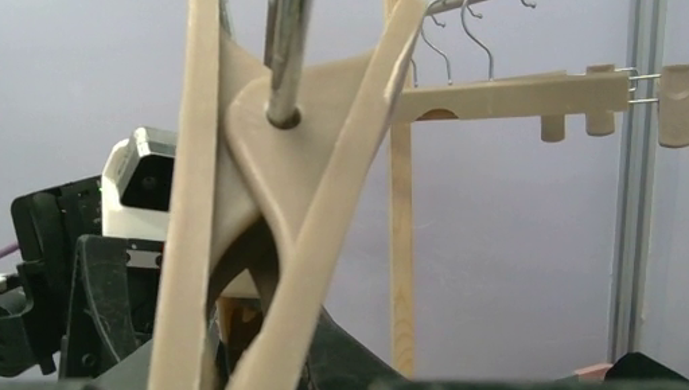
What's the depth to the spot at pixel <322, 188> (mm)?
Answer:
77 mm
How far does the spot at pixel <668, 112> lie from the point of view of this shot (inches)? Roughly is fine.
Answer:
17 in
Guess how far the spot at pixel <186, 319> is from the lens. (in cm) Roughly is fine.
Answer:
6 cm
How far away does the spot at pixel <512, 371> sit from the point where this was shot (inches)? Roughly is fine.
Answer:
35 in
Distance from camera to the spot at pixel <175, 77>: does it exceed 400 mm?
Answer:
yes
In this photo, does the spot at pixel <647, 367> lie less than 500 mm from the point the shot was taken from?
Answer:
no
